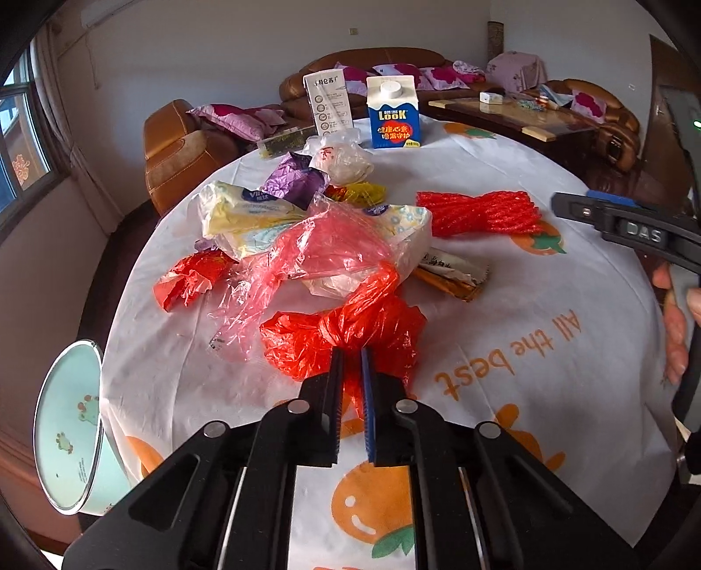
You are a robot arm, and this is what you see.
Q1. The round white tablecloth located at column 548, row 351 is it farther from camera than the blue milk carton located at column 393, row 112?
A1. No.

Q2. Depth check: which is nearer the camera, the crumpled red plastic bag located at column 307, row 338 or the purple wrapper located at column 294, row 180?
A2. The crumpled red plastic bag.

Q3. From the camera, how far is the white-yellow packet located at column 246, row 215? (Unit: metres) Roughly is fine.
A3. 0.14 metres.

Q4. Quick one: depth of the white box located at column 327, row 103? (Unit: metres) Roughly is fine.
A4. 0.31 metres.

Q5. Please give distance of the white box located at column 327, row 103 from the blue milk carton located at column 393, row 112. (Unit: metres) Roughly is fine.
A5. 0.10 metres.

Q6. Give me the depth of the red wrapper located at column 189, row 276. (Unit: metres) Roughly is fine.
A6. 0.17 metres.

